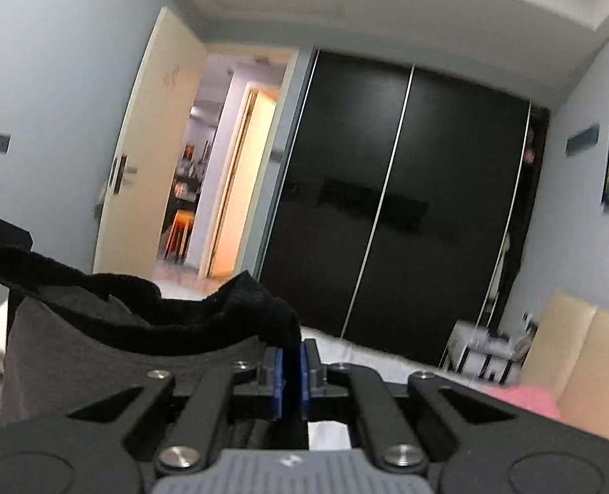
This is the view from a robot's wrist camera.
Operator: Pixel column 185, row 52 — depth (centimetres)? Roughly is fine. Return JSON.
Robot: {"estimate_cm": 277}
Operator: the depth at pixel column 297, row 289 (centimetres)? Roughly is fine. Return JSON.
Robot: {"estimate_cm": 307}
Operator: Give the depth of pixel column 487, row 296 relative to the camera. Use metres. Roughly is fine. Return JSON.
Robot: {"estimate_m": 2.73}
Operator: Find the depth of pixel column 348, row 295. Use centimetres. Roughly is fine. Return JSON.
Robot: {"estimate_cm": 297}
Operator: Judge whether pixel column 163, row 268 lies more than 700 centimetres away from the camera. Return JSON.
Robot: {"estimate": false}
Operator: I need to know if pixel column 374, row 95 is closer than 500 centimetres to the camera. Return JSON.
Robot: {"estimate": true}
